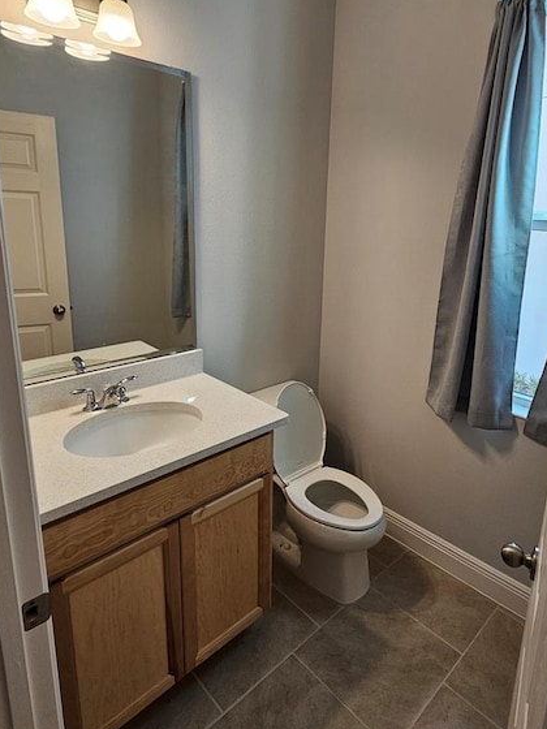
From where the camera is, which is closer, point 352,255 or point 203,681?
point 203,681

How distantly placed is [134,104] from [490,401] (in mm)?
1609

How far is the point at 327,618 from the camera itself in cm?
185

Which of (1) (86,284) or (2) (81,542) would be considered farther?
(1) (86,284)

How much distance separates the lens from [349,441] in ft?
7.63

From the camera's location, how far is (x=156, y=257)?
1694mm

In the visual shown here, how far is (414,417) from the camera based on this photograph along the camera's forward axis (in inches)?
78.3

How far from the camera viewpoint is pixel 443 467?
1.93 meters

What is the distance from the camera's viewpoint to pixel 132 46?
1381 mm

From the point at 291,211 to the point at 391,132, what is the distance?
54 cm

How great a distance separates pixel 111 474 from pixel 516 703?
100cm

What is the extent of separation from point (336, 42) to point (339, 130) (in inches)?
14.7

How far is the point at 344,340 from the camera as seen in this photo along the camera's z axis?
220 centimetres

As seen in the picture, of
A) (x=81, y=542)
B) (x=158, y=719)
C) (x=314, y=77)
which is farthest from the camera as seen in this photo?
(x=314, y=77)

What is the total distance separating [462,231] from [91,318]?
135 centimetres

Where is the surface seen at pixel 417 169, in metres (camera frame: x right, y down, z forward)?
(0.59, -0.79, 1.71)

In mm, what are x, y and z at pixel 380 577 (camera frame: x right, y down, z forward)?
(481, 909, 2032)

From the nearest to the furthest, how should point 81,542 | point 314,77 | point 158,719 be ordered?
point 81,542 < point 158,719 < point 314,77

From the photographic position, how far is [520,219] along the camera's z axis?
145 centimetres

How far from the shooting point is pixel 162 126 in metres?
1.56

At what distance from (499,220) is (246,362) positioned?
1.17 meters

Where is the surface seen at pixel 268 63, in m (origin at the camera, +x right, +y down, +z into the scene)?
(-0.01, -1.20, 1.70)
